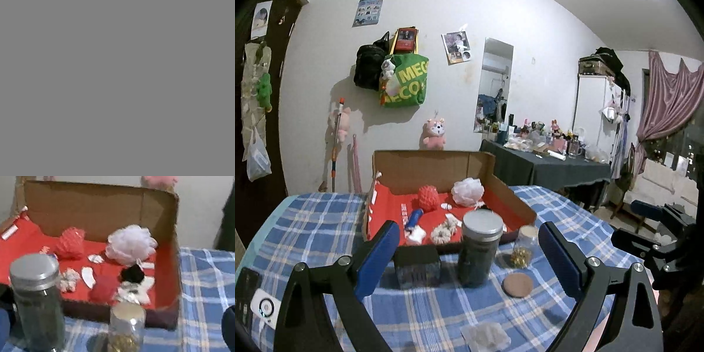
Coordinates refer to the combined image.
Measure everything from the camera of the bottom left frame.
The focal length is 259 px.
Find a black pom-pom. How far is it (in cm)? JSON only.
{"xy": [134, 274], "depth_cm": 44.7}
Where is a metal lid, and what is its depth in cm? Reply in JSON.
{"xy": [34, 269], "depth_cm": 26.6}
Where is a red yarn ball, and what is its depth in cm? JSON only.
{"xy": [104, 290], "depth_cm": 38.8}
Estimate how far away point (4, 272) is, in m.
0.45
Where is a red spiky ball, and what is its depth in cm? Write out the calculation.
Position in the image: (72, 243)
Edges: (69, 227), (69, 259)
Span in pixels = 259 - 227 = 32 px
Physical span: about 6.5 cm
Depth = focal length * physical span / span in pixels = 259 * 6.5 / 32 = 52.6 cm
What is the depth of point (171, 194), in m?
0.53
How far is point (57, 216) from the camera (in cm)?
59.7
